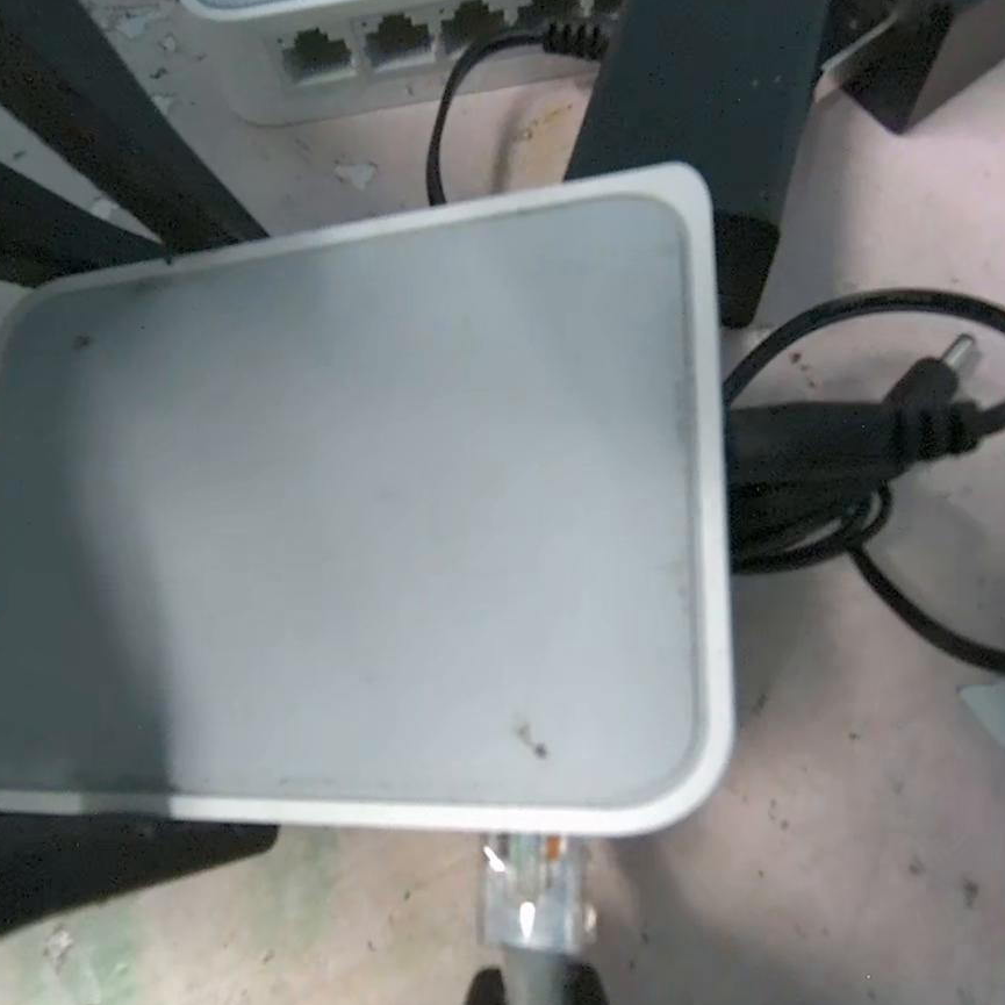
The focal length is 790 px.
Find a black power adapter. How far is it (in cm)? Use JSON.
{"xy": [705, 83], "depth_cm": 12.5}
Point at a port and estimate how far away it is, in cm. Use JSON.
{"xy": [395, 44], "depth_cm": 15.2}
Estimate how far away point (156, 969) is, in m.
0.115
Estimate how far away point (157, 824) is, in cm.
8.6
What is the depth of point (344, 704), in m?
0.086
